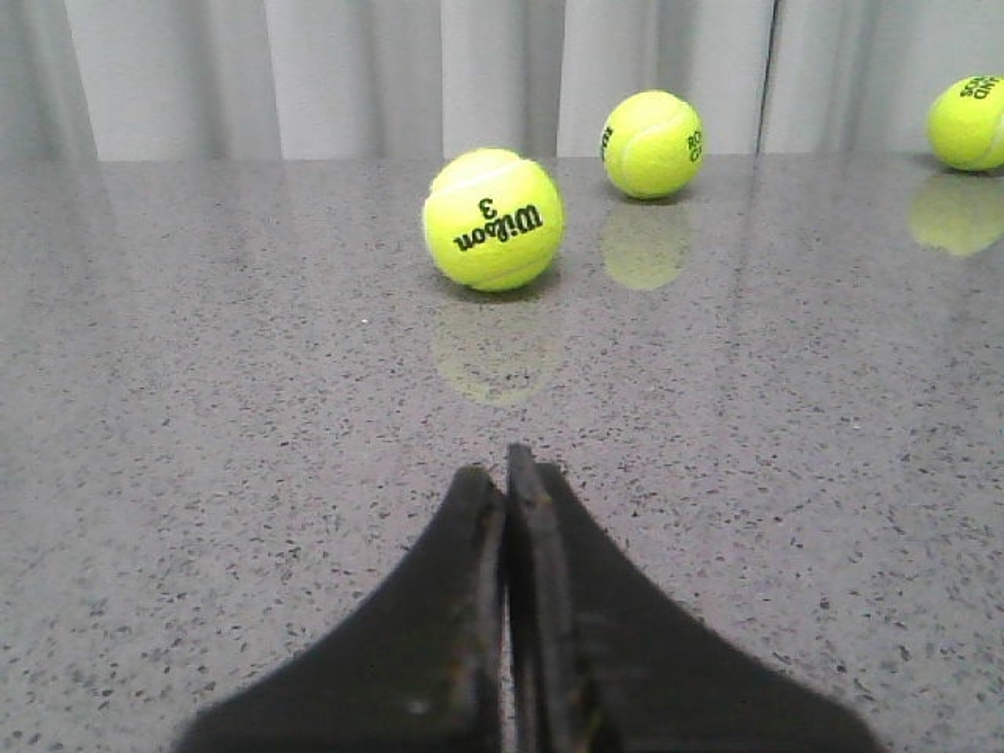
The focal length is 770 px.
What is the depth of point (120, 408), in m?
0.307
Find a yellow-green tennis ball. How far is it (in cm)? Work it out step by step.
Position in the image: (493, 215)
Opposite edges: (493, 149), (493, 291)
Span in pixels = 291 - 149 = 142 px
Real span ≈ 7.0 cm
Depth = focal length * real span / span in pixels = 770 * 7.0 / 142 = 38.0 cm
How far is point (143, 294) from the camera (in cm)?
41.9
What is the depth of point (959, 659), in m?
0.185
